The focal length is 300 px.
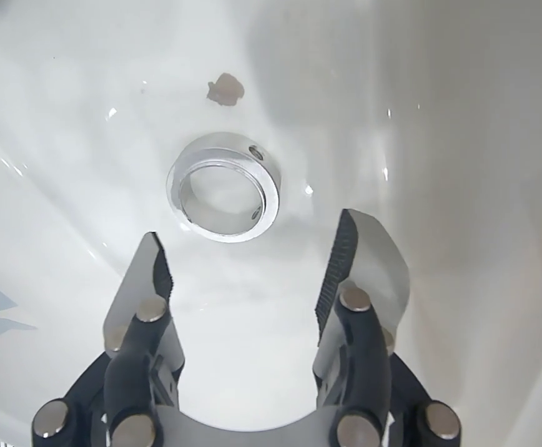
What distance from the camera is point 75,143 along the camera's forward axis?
0.14 metres

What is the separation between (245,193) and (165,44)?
7.2 cm

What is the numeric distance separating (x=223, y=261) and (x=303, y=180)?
7.5cm

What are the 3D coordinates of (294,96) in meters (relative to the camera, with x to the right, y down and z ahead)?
(0.009, -0.049, 0.115)

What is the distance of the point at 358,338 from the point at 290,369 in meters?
0.20

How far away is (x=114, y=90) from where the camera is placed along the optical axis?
4.70 inches

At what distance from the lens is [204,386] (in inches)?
11.23

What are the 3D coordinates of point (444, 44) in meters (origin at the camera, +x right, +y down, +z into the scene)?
(0.059, -0.060, 0.097)

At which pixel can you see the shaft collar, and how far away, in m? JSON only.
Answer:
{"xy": [226, 148], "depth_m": 0.130}

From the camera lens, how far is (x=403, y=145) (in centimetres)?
12.3

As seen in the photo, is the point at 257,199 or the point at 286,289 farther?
the point at 286,289

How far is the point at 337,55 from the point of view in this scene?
10.4cm

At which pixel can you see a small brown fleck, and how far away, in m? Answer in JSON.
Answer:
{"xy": [225, 90], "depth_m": 0.116}

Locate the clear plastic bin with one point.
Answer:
(494, 138)

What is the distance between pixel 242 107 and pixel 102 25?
0.06 meters

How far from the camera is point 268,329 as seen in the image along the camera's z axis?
22.3cm

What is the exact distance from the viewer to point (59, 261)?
0.639 feet

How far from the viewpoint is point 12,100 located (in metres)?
0.12

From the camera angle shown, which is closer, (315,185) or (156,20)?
(156,20)

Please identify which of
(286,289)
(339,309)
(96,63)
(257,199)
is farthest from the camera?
(286,289)
